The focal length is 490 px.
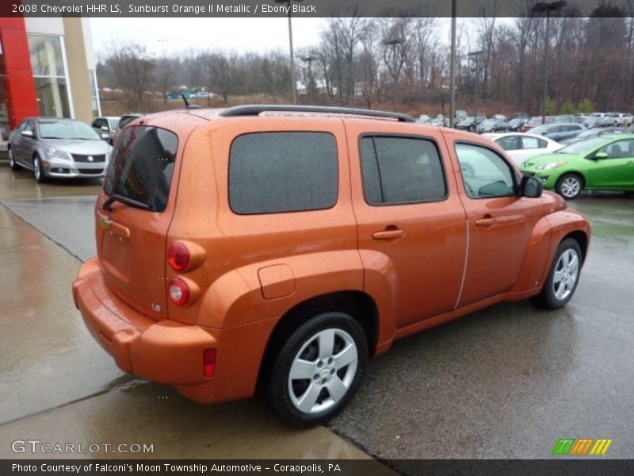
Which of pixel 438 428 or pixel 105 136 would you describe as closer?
pixel 438 428

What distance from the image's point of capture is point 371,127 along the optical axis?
3053mm

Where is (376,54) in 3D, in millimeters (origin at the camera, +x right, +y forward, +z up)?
(4243, 35312, 13186)

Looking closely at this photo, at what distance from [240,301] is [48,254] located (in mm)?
4764

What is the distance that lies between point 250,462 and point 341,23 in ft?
109

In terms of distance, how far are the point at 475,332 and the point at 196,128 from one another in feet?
9.28

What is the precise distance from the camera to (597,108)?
64.1 metres

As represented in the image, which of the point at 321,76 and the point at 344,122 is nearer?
the point at 344,122

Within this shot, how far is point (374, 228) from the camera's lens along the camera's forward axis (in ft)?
9.41

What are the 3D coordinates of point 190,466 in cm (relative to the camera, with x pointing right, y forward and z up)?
(-65, 252, -117)

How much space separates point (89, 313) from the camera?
9.27ft

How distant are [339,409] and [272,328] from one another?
79 cm

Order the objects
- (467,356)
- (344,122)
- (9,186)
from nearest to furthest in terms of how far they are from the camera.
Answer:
(344,122)
(467,356)
(9,186)

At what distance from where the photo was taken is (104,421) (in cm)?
284

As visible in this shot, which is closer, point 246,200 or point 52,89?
point 246,200

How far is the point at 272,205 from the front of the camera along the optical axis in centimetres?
255

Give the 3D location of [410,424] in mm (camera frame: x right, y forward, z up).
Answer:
(544, 2848, -1082)

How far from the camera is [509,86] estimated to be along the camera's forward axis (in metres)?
67.4

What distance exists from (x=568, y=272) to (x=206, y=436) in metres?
3.55

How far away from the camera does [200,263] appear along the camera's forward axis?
232 centimetres

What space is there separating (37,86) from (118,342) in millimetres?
21195

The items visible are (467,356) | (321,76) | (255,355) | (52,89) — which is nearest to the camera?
(255,355)

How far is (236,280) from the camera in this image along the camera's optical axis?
2350 millimetres
